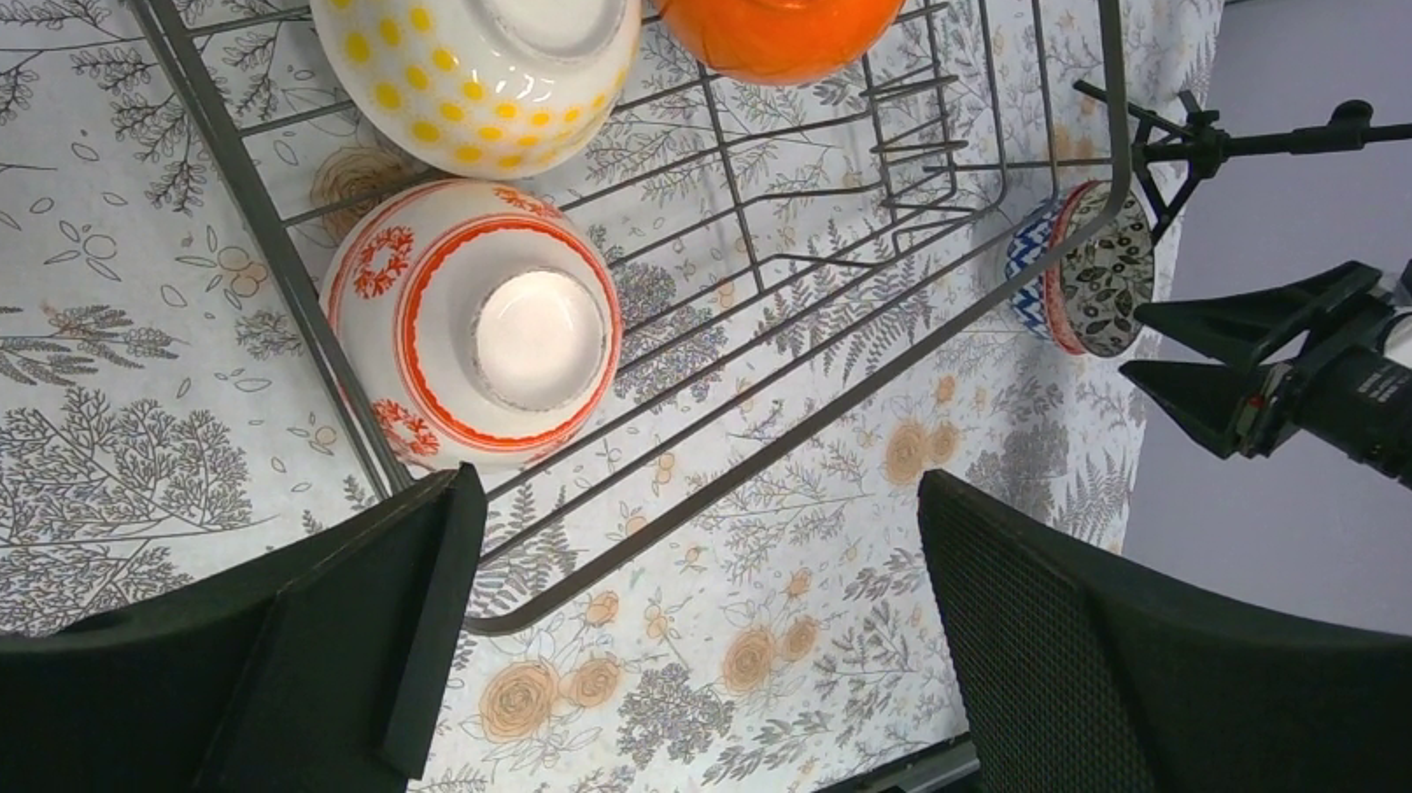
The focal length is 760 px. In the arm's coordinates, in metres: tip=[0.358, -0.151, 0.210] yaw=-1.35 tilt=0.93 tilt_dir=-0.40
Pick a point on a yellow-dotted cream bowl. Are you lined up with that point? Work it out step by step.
Yellow-dotted cream bowl: at (477, 41)
Spot straight below the gripper: (470, 391)
Gap right in the picture ≈ 0.008 m
Gap up in the picture ≈ 0.110 m
Picture right, in the arm's axes = (cos(yaw), sin(yaw)) = (cos(-1.35), sin(-1.35)) = (0.219, -0.976)
Picture up, in the arm's axes = (-sin(yaw), cos(yaw)) = (0.976, 0.219)
Move = gap right · picture right + gap up · picture up = 0.008 · (0.219, -0.976) + 0.110 · (0.976, 0.219) = (0.109, 0.016) m
Target = tip + move = (0.358, -0.151) + (0.109, 0.016) = (0.467, -0.135) m
Length of the move = √(0.109² + 0.016²) = 0.110 m
Lined up (within 0.02 m)? 0.110 ≥ 0.02, so no
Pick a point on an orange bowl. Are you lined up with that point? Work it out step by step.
Orange bowl: at (776, 14)
Spot straight below the gripper: (470, 391)
Gap right in the picture ≈ 0.116 m
Gap up in the picture ≈ 0.133 m
Picture right, in the arm's axes = (cos(yaw), sin(yaw)) = (cos(-1.35), sin(-1.35)) = (0.219, -0.976)
Picture up, in the arm's axes = (-sin(yaw), cos(yaw)) = (0.976, 0.219)
Move = gap right · picture right + gap up · picture up = 0.116 · (0.219, -0.976) + 0.133 · (0.976, 0.219) = (0.155, -0.084) m
Target = tip + move = (0.358, -0.151) + (0.155, -0.084) = (0.513, -0.235) m
Length of the move = √(0.155² + (-0.084)²) = 0.176 m
Lined up (within 0.02 m)? 0.176 ≥ 0.02, so no
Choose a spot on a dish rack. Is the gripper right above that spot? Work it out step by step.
Dish rack: at (911, 184)
Spot straight below the gripper: (470, 391)
Gap right in the picture ≈ 0.314 m
Gap up in the picture ≈ 0.089 m
Picture right, in the arm's axes = (cos(yaw), sin(yaw)) = (cos(-1.35), sin(-1.35)) = (0.219, -0.976)
Picture up, in the arm's axes = (-sin(yaw), cos(yaw)) = (0.976, 0.219)
Move = gap right · picture right + gap up · picture up = 0.314 · (0.219, -0.976) + 0.089 · (0.976, 0.219) = (0.156, -0.287) m
Target = tip + move = (0.358, -0.151) + (0.156, -0.287) = (0.514, -0.438) m
Length of the move = √(0.156² + (-0.287)²) = 0.327 m
Lined up (within 0.02 m)? 0.327 ≥ 0.02, so no
